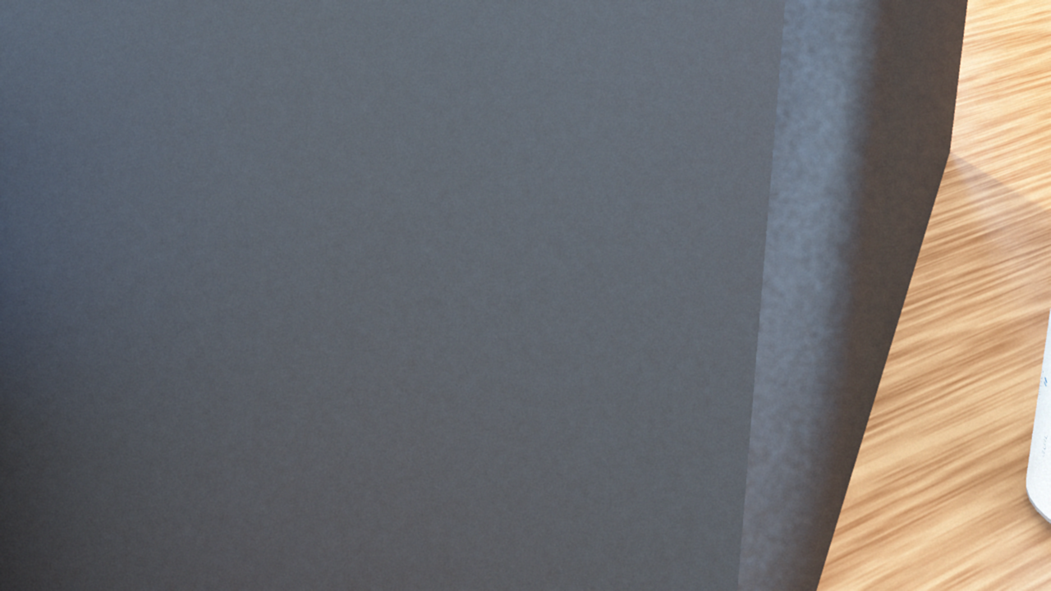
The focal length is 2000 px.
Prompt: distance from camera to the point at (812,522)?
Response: 38.0 centimeters

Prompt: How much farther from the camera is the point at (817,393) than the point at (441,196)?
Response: 8.0 centimeters

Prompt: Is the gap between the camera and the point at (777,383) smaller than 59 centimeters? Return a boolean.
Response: true

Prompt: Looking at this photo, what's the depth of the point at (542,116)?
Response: 26.7 centimeters

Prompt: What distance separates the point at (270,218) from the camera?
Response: 28.5 centimeters

